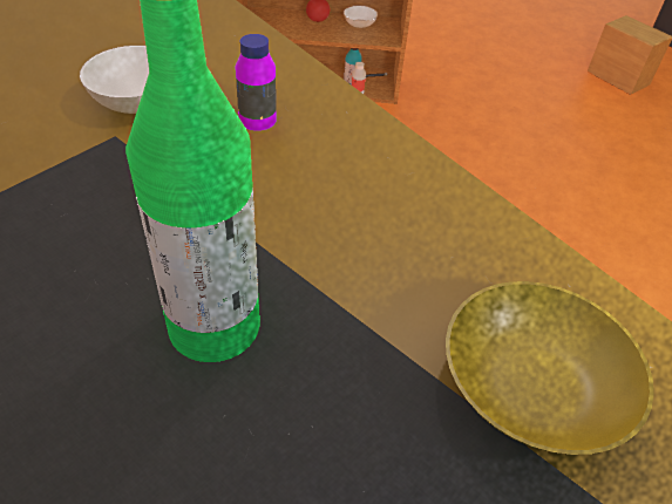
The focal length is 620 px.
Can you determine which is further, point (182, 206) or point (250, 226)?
point (250, 226)

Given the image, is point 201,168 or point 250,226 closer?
point 201,168

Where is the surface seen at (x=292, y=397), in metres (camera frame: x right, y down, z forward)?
(-0.033, 0.111, 0.476)

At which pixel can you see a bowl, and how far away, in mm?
(117, 77), 744 mm

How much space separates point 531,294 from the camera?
1.716ft

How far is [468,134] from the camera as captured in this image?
216.5 cm

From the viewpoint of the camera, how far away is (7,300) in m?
0.52

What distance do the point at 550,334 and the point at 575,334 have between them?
1.9 centimetres

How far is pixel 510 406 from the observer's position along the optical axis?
47.8 centimetres

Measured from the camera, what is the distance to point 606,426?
1.501 ft

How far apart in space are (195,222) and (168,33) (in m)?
0.11

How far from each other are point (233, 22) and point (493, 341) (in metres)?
0.61

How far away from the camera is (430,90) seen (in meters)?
2.34

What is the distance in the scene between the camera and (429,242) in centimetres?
60.0

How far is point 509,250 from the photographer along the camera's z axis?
1.964ft

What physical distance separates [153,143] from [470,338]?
0.29 m

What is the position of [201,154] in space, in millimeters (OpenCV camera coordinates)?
(-77, -56, 353)

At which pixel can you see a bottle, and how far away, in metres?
[256,83], 0.663 metres
